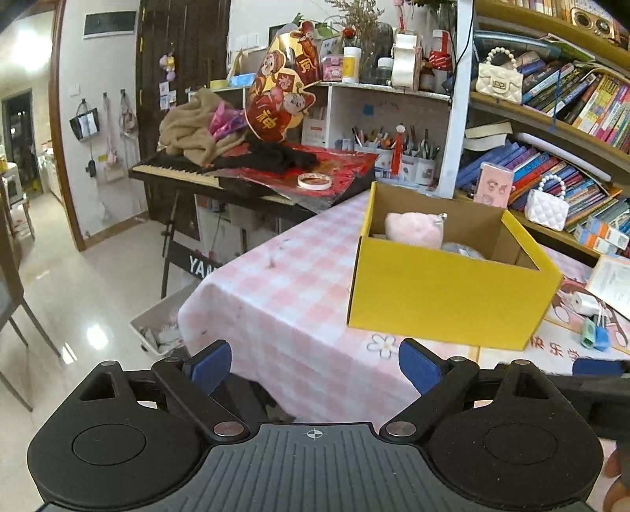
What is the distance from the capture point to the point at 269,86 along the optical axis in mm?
779

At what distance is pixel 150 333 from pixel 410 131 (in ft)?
4.31

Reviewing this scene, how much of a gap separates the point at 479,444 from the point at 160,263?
1982mm

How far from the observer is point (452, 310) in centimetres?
29.3

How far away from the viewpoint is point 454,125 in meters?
0.61

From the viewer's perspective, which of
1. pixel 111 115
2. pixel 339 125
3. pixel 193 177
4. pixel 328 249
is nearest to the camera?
pixel 328 249

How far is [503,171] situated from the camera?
1.691 feet

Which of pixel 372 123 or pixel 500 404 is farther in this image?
pixel 372 123

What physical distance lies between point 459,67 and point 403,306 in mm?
639

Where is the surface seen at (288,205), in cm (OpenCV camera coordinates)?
(-6.1, -14.2, 62.0)

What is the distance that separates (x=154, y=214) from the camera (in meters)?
2.27

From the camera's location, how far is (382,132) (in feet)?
3.24

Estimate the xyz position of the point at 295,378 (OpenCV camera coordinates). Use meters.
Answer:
(-0.028, 0.142, 0.374)

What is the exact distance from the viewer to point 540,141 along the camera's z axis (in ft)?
1.76

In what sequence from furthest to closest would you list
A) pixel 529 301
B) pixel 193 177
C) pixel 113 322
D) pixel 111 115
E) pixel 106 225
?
pixel 106 225 → pixel 111 115 → pixel 113 322 → pixel 193 177 → pixel 529 301

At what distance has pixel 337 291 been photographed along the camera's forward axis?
39.5 cm

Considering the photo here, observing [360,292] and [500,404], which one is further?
[360,292]

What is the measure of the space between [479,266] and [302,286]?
9.05 inches

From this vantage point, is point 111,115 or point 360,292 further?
point 111,115

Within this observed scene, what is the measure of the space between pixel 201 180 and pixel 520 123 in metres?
0.92

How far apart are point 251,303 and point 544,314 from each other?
0.36 m

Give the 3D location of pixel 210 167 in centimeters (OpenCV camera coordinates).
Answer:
(-34.5, -34.0, 86.8)

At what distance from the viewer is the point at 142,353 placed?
3.669 ft
